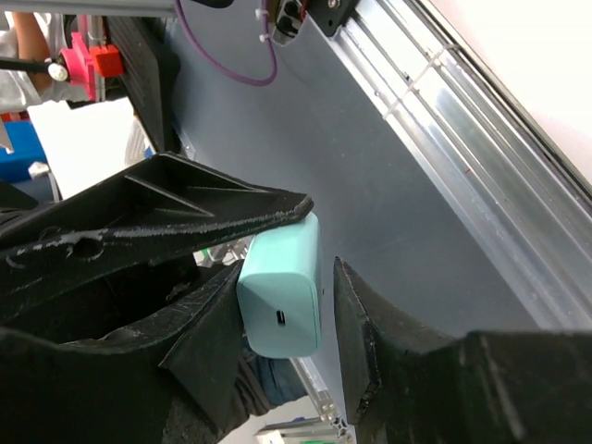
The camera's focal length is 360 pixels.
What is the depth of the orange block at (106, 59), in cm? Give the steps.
True size ≈ 7.6 cm
Opposite edges: (103, 46), (111, 76)
Size in the image = √((111 − 103)² + (76 − 46)²) = 31 px
Depth = focal length × true size / size in the image = 360 × 7.6 / 31 = 88.3 cm
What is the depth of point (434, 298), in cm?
39.6
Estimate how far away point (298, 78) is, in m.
0.462
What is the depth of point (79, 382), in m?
0.045
